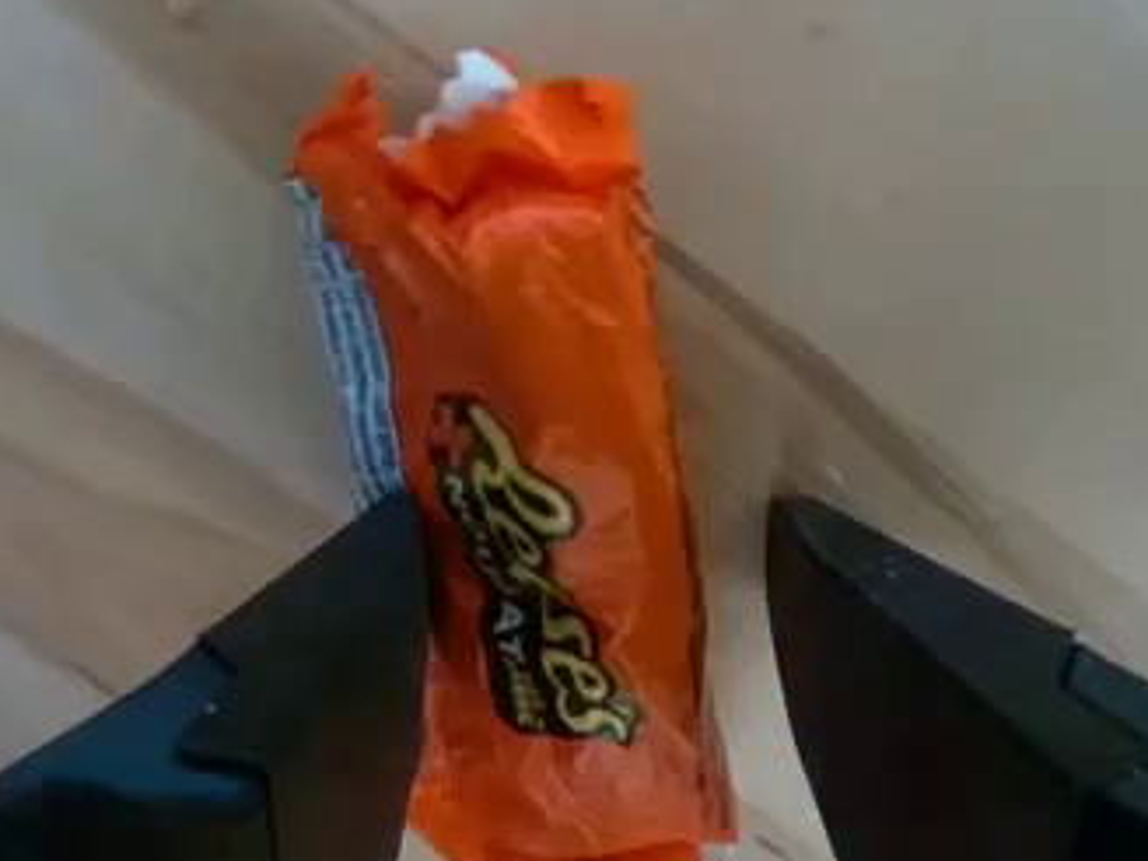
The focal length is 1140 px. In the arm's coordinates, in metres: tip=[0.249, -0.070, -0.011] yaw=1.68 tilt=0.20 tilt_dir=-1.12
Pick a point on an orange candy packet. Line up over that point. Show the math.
Orange candy packet: pixel (537, 533)
Spot straight below the gripper: (604, 547)
Gap right in the picture ≈ -0.005 m
Gap up in the picture ≈ 0.011 m
Picture right, in the arm's axes = (cos(yaw), sin(yaw)) = (cos(1.68), sin(1.68)) = (-0.109, 0.994)
Picture up, in the arm's axes = (-sin(yaw), cos(yaw)) = (-0.994, -0.109)
Move = gap right × picture right + gap up × picture up = -0.005 × (-0.109, 0.994) + 0.011 × (-0.994, -0.109) = (-0.010, -0.006) m
Target = tip + move = (0.249, -0.070) + (-0.010, -0.006) = (0.239, -0.076) m
Length of the move = √((-0.010)² + (-0.006)²) = 0.012 m
Lined up before moving (within 0.02 m)? 0.012 < 0.02, so yes
